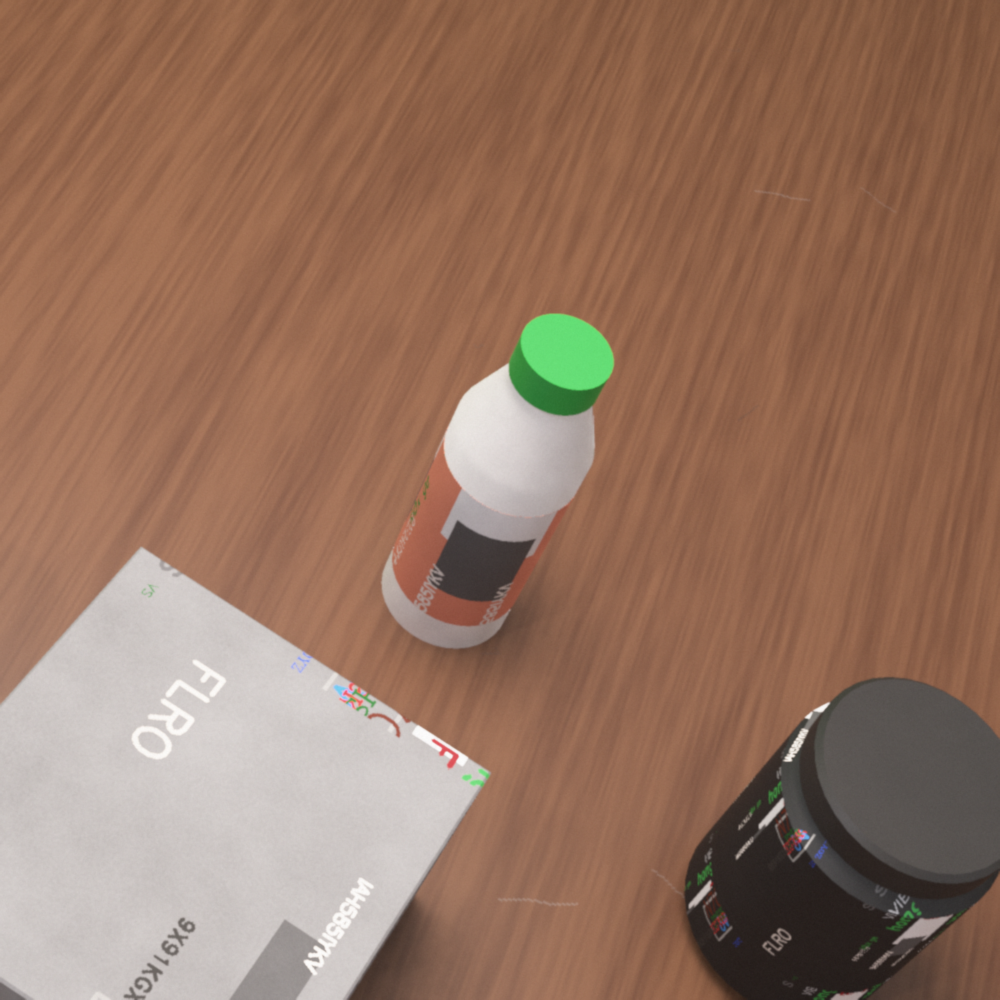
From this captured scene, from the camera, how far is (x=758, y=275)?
2.835 ft

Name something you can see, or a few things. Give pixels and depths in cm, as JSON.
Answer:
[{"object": "jar", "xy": [850, 845], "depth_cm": 58.0}]

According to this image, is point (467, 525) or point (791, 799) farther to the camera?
point (467, 525)

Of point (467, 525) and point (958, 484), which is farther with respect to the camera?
point (958, 484)

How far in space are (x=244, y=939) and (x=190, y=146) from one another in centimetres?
38.9

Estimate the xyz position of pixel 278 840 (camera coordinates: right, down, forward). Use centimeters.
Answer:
(-6.1, 9.3, 54.3)

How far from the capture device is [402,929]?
2.075 ft

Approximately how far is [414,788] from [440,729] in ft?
0.379

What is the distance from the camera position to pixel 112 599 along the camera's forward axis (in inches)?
22.49

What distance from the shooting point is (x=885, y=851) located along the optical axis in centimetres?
57.5

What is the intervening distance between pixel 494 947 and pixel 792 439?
27.1 cm

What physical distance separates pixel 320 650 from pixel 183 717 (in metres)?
0.132

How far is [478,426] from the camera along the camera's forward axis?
62.6 cm

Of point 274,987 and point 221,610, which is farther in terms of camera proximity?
point 221,610

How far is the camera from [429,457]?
74.9 centimetres

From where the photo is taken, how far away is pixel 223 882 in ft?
1.741

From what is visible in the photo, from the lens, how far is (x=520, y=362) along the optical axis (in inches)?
23.86

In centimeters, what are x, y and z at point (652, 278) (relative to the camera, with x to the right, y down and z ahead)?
(6.5, -9.4, 84.3)
